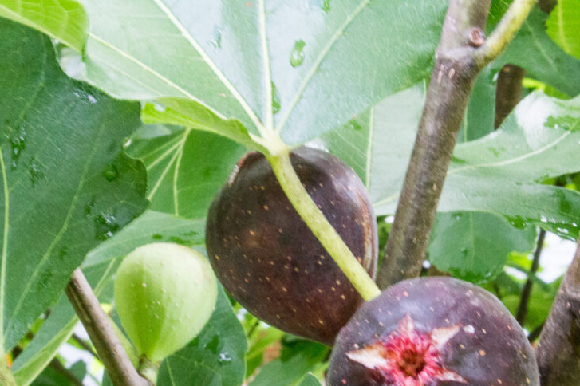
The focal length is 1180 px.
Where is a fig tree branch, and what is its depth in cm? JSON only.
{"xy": [122, 376], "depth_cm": 28.7}
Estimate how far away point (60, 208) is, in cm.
27.8
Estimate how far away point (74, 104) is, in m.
0.272
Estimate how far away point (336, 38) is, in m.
0.265
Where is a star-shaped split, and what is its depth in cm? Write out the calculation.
Position in the image: (409, 363)
Opposite edges: (350, 351), (465, 381)
Span in pixels = sqrt((465 - 350)^2 + (381 - 351)^2) = 119 px
Physical span ≈ 2.2 cm
Distance = focal length * physical span / span in pixels = 1180 * 2.2 / 119 = 21.8 cm
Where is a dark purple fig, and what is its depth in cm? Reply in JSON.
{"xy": [435, 381], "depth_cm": 21.8}
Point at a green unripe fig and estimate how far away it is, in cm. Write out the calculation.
Position in the image: (163, 297)
Opposite edges: (151, 360), (174, 244)
Span in pixels = sqrt((174 - 151)^2 + (360 - 244)^2) = 118 px
Physical span ≈ 3.0 cm
Distance = focal length * physical span / span in pixels = 1180 * 3.0 / 118 = 30.0 cm
